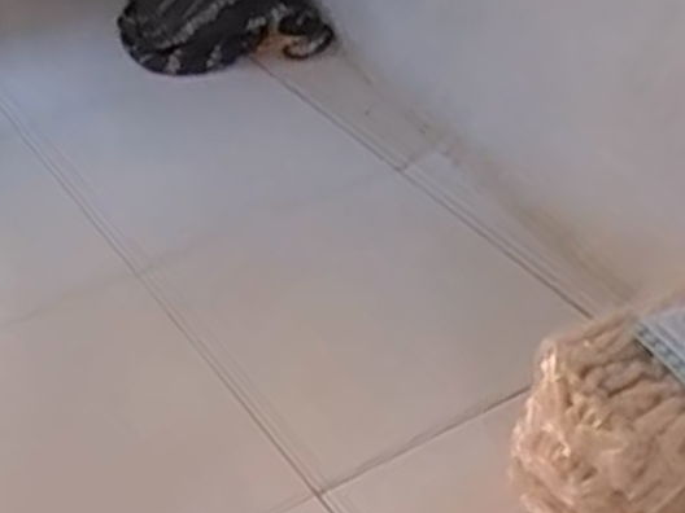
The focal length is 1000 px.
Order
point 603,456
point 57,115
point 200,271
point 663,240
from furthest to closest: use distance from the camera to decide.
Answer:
point 57,115 > point 200,271 > point 663,240 > point 603,456

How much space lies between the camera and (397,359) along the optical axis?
1334 mm

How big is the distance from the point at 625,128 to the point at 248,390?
1.769 ft

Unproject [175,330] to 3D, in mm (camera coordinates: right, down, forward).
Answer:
(-210, 94, 1254)

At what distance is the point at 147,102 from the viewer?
62.87 inches

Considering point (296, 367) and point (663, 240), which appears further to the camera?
point (296, 367)

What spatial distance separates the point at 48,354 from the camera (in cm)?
122.9

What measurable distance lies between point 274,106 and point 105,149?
26.8 centimetres

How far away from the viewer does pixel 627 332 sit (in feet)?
2.981

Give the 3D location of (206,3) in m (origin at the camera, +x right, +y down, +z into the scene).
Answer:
(-0.225, -0.413, 1.679)

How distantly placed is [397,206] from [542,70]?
24.2cm

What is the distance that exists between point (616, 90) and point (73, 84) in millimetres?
819

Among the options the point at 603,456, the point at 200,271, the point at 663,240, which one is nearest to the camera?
the point at 603,456

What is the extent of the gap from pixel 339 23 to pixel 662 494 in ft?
3.420

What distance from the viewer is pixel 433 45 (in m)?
1.471

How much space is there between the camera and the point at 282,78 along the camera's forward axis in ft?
5.342

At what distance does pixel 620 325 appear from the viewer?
913mm

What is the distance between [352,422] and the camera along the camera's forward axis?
1.303 m

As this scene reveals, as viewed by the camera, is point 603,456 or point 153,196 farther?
point 153,196

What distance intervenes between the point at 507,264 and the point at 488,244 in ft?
0.121

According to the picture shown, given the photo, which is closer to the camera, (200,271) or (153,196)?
(200,271)

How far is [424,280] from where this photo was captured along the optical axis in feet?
4.488

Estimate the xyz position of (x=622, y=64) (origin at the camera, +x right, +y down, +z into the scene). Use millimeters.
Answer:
(294, -203, 1173)
